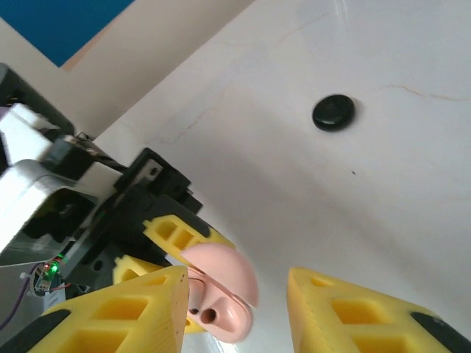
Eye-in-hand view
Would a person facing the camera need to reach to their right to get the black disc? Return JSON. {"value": "no"}
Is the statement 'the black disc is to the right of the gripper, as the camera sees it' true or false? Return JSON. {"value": "true"}
